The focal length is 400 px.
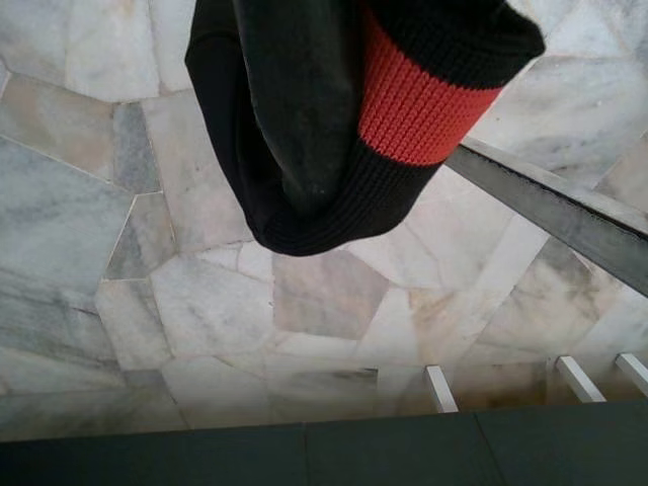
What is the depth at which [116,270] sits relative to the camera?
2.781 feet

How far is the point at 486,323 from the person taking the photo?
1032 millimetres

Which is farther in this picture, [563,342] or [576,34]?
[563,342]

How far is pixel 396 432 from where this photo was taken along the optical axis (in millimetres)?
829

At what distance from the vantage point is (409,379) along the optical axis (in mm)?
1109

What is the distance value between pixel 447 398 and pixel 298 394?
1.266ft

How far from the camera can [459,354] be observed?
3.550 feet

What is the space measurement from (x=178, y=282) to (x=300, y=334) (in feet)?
1.011

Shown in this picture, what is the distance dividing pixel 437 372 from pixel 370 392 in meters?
0.193

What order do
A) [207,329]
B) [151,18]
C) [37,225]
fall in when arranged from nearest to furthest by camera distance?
[151,18] → [37,225] → [207,329]

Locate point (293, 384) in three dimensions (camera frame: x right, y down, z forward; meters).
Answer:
(-0.082, 0.367, 1.069)

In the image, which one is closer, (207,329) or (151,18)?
(151,18)

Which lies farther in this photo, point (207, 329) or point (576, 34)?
point (207, 329)

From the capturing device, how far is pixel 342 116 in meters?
0.064

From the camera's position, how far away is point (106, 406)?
1047 millimetres

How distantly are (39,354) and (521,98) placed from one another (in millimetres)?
1165

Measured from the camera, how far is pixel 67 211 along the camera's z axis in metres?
0.770

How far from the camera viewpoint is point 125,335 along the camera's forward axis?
3.066 feet

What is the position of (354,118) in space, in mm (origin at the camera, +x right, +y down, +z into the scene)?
(5, -20, 64)

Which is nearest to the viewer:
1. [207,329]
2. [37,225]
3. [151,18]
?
[151,18]

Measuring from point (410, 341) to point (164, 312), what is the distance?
1.968 feet

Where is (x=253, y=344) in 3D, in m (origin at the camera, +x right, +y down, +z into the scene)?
(-0.171, 0.242, 0.986)

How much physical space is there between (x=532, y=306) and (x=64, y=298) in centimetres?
109.4
